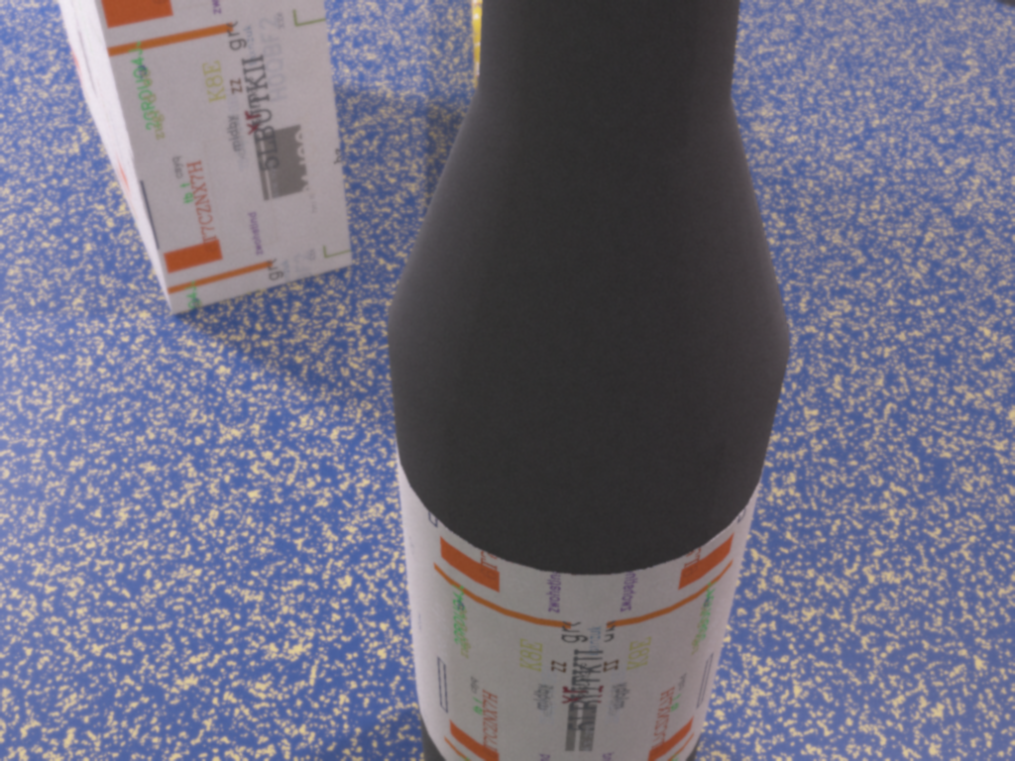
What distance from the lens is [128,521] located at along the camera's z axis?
0.33 metres

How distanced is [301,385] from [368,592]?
3.18 inches

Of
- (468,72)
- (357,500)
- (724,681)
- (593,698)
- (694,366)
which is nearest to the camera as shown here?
(694,366)

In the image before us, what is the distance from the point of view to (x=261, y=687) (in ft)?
0.95

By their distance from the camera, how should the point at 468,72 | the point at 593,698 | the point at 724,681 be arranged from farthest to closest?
the point at 468,72 > the point at 724,681 > the point at 593,698

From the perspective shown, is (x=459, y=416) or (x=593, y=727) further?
(x=593, y=727)

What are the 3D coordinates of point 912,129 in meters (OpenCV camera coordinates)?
(0.160, -0.099, 0.471)

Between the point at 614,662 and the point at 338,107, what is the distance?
339 mm

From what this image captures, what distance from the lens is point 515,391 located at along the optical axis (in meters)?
0.15

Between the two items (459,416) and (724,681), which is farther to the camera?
(724,681)

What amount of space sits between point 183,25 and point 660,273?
225 millimetres

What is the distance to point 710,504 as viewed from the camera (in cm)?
17.1

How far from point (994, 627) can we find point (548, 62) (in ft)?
0.75

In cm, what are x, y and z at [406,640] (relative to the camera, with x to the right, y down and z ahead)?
(-2.5, 6.5, 30.0)

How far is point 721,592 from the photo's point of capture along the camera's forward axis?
0.638 feet

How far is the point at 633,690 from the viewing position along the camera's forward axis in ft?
0.65

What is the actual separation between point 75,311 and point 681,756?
0.836ft

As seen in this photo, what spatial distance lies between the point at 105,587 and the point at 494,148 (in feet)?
0.69

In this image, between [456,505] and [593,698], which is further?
[593,698]

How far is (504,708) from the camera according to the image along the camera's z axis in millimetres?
204

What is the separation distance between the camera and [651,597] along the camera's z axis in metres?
0.18

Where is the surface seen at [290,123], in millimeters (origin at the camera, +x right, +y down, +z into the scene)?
(-65, -78, 361)

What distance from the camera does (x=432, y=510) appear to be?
0.592ft
